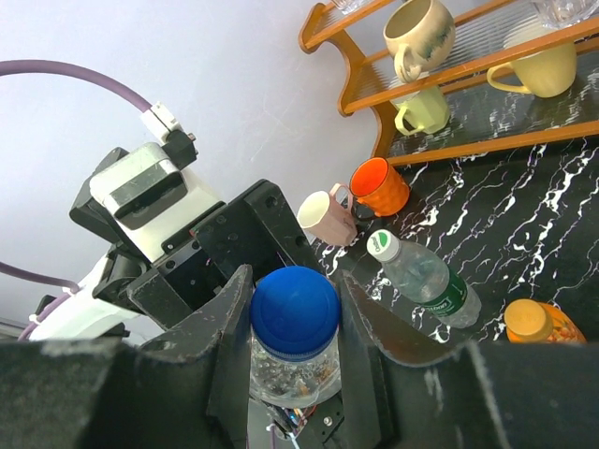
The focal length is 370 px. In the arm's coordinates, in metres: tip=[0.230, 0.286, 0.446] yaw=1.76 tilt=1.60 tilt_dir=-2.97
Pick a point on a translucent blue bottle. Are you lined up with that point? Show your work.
Translucent blue bottle: pixel (296, 308)
Where the gripper would land if it went straight down: (577, 447)
Offset right in the picture ~ 0.015 m, after correcting for the viewing angle (in raw pixels, the point is left of the landing spot)
Offset up in the picture ~ -0.027 m, after correcting for the viewing angle (in raw pixels, the point is above the landing spot)
Picture right, in the arm's axes = (cos(yaw), sin(yaw)) = (cos(1.76), sin(1.76)) = (-0.188, 0.982)
Picture up, in the arm's axes = (-sin(yaw), cos(yaw)) = (-0.982, -0.188)
Move = offset right * picture right + offset up * picture up = 0.015 * (-0.188, 0.982) + (-0.027) * (-0.982, -0.188) = (0.024, 0.020) m
Goal = tip + move = (0.230, 0.286) + (0.024, 0.020) = (0.254, 0.306) m
Length of the move = sqrt(0.024**2 + 0.020**2) = 0.031 m
Lined up (within 0.02 m)? 0.031 >= 0.02, so no
